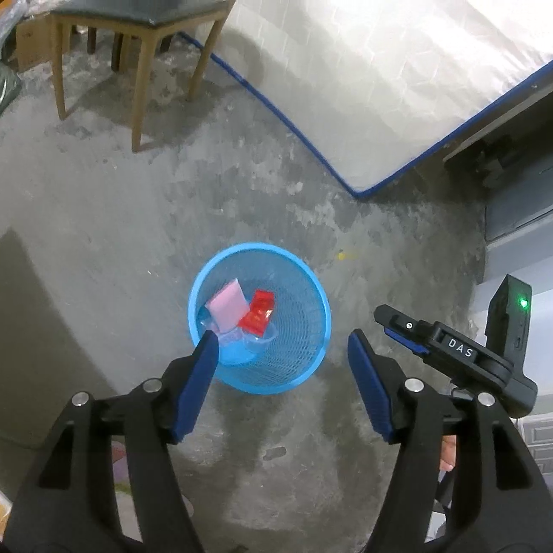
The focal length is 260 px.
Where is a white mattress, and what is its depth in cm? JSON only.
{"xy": [389, 77], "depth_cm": 60.1}
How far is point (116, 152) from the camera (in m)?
0.581
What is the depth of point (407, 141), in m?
0.712
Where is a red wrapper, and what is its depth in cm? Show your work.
Pixel: (258, 314)
Edges: (248, 333), (268, 291)
Size in pixels = sqrt((268 - 248)^2 + (333 - 291)^2) = 47 px
Real size: about 10.7 cm
Depth = focal length * real size / size in pixels = 260 * 10.7 / 47 = 59.2 cm
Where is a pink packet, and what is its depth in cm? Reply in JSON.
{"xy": [226, 307], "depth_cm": 53.7}
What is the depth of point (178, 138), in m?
0.689
